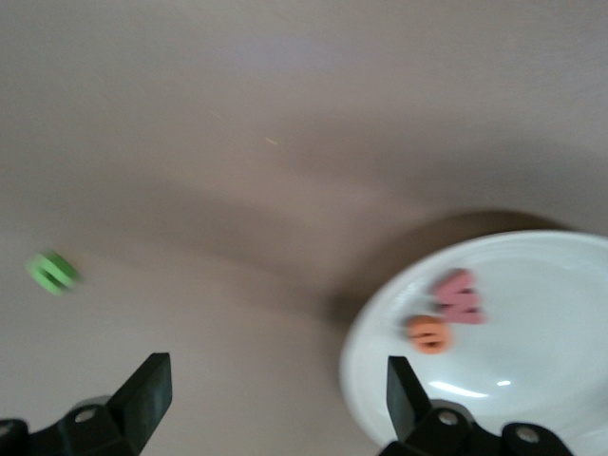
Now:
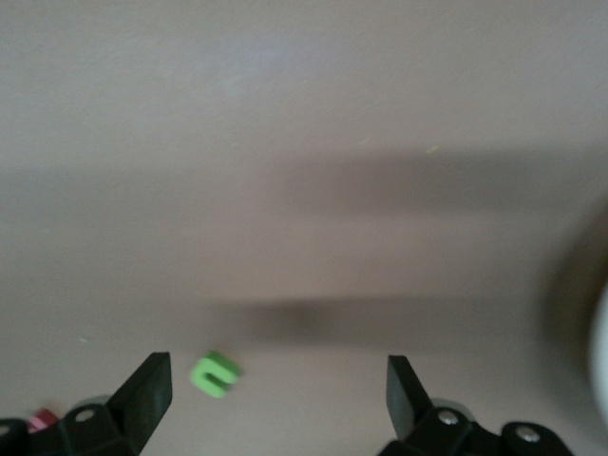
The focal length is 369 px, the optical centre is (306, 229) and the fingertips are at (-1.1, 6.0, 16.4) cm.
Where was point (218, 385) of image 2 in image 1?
[57, 286]
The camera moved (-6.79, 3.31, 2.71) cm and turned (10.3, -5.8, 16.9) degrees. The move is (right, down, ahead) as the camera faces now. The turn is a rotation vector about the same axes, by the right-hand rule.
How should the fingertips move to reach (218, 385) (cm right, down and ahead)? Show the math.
Same point in image 1: (57, 286)
Lens distortion: small
Without the rotation = (57, 286) rotated by (-10.3, 5.8, -16.9) degrees = (131, 416)
Parallax in x = 131 - 218 = -87 px
Pixels from centre = 131 - 306 = -175 px
Depth = (focal length * move right - pixels from centre * move ahead) / parallax = (369 * (-6.79) - (-175) * 2.71) / (-87) = (-2505.51 - (-474.25)) / (-87) = -2031.26 / (-87) = 23.3 cm
Right of the camera = (x - centre x) * depth / focal length = (218 - 306) * 23.3 / 369 = -5.6 cm
Down from the camera = (y - centre y) * depth / focal length = (385 - 229) * 23.3 / 369 = 9.9 cm
Offset = (right, down, depth) - fingertips = (-5.6, 9.9, 23.3) - (-1.1, 6.0, 16.4) = (-4.5, 3.9, 6.9) cm
Between the fingers? no
